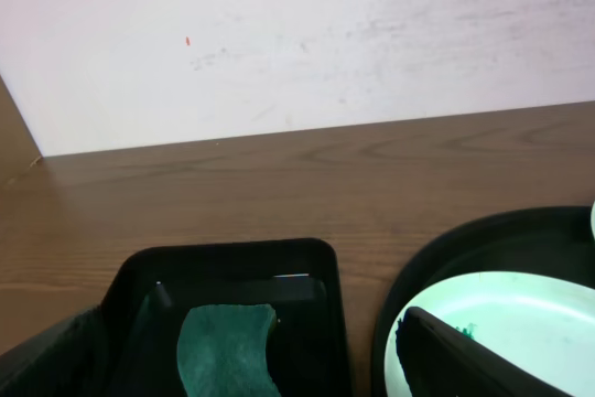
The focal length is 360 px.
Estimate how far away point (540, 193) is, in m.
0.370
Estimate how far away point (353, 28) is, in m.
0.509
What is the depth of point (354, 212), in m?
0.396
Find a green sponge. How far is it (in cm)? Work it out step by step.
Pixel: (222, 363)
Opposite edges: (176, 352), (264, 350)
Span in the image = √((264 − 176)² + (352 − 350)²) = 88 px
Real span ≈ 6.2 cm
Depth = focal length × real span ÷ span in the image = 360 × 6.2 ÷ 88 = 25.4 cm
